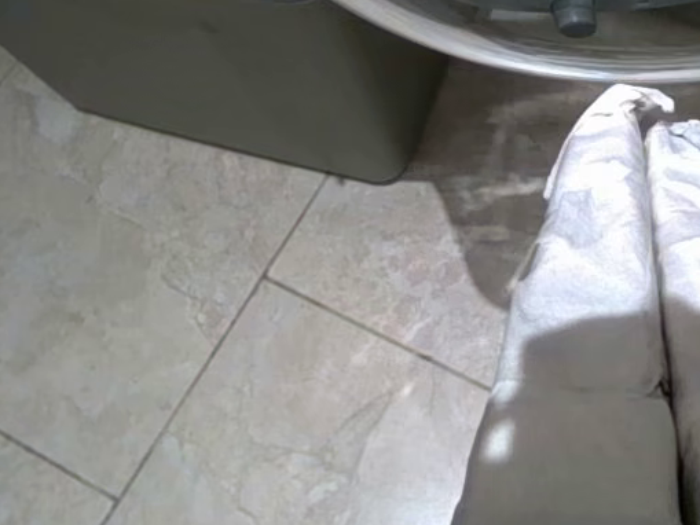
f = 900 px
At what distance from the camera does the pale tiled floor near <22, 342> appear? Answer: It's 86.0 cm away.
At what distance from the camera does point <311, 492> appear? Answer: It's 74.7 cm away.
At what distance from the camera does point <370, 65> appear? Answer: It's 65.5 cm away.
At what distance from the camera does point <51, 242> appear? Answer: It's 88.6 cm away.
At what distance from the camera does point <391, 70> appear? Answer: It's 69.2 cm away.
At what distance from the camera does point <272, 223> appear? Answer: It's 83.4 cm away.
